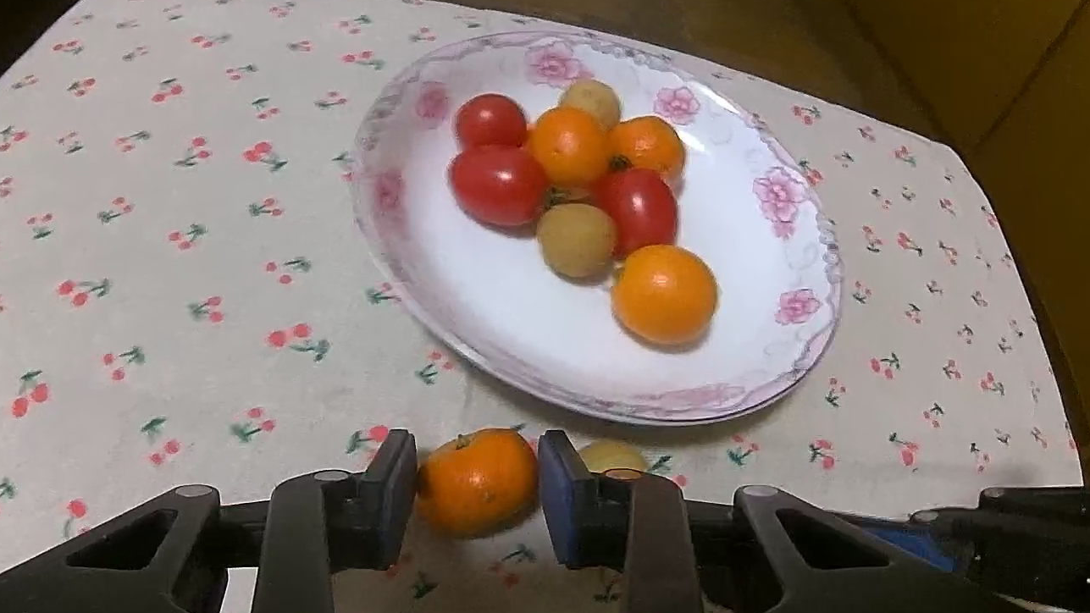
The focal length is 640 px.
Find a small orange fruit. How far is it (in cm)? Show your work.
Location: (569, 145)
Opposite edges: (546, 111), (595, 180)
Apparent size = √((595 − 546)² + (180 − 111)²) = 85 px
Real size ≈ 3.3 cm
Distance = focal length × real size / apparent size = 640 × 3.3 / 85 = 24.8 cm
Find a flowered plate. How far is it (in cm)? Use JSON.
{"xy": [480, 286], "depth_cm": 21.8}
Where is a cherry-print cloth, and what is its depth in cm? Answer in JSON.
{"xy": [127, 290], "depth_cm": 19.7}
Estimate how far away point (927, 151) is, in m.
0.34
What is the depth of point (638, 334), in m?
0.22
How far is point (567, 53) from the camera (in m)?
0.27
